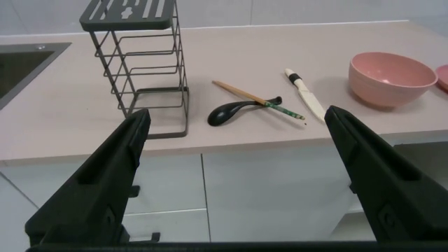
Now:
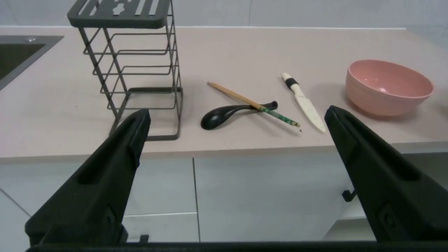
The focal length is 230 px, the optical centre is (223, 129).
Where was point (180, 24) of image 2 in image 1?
[185, 26]
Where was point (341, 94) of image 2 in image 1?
[344, 87]
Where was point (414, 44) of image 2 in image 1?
[417, 35]
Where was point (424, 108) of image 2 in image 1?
[427, 97]
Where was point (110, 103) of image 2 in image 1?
[120, 104]
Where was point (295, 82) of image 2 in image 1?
[298, 77]
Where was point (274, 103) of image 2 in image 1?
[279, 98]
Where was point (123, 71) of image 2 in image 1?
[131, 72]
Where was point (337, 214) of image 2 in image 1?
[344, 208]
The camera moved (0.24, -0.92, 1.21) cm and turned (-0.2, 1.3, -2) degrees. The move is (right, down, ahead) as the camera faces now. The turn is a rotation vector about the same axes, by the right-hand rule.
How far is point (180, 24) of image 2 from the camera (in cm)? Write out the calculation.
Same point in image 1: (185, 26)
Lens distortion: small
Without the rotation = (185, 26) rotated by (0.2, -1.3, 2) degrees = (183, 23)
Shift in x = 183 - 180 = 3 px, too small to triangulate
Depth ≈ 80.1 cm
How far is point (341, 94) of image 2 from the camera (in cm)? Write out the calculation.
Same point in image 1: (344, 87)
Lens distortion: small
Without the rotation = (344, 87) rotated by (0.2, -1.3, 2) degrees = (339, 91)
Shift in y = 91 - 94 = -3 px, too small to triangulate
Depth ≈ 52.0 cm
